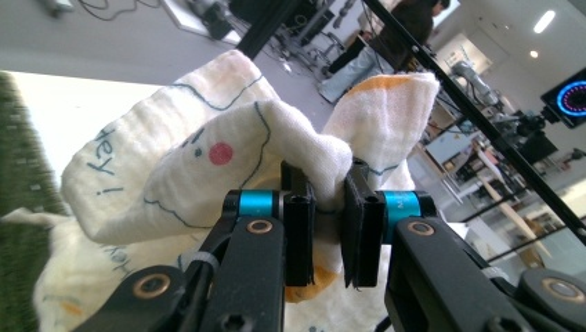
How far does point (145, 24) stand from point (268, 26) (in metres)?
0.88

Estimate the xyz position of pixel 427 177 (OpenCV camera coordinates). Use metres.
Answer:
(2.063, 0.178, 4.591)

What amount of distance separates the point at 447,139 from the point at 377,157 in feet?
18.49

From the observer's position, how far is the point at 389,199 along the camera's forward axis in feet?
0.27

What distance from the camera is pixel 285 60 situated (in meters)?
3.27

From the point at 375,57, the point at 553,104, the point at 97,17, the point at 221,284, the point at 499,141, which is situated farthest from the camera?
the point at 375,57

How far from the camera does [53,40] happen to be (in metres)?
1.25

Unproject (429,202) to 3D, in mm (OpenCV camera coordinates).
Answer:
(37, 10, 81)

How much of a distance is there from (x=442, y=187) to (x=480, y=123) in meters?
4.11

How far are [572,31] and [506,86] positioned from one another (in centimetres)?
86.6

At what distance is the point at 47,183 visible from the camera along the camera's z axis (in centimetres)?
31.2

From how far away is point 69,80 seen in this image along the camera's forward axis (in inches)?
16.18

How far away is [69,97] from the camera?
39.4 cm

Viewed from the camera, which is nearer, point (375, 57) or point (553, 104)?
point (553, 104)

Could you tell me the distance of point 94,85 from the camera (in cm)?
43.6

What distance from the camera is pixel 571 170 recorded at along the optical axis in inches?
164.52

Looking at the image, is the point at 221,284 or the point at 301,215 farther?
the point at 301,215
